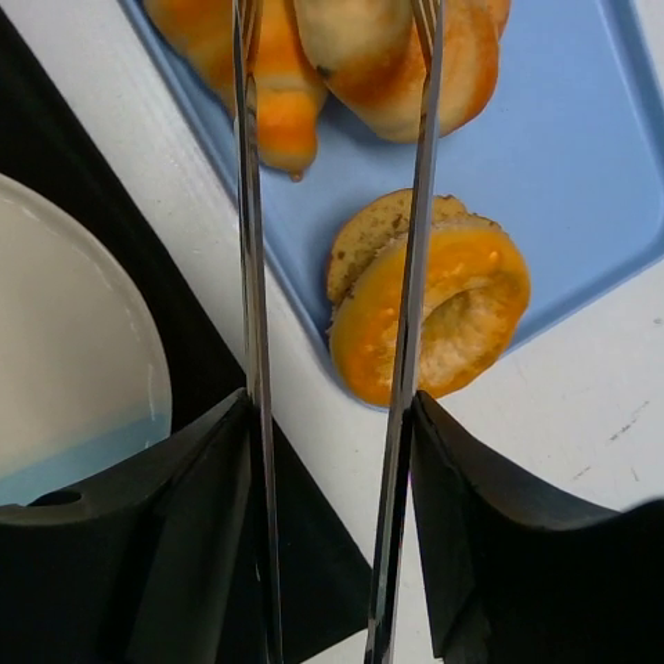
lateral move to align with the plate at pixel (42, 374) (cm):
left 13
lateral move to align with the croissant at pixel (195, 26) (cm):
left 6
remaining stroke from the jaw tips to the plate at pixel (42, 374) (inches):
2
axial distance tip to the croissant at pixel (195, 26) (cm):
14
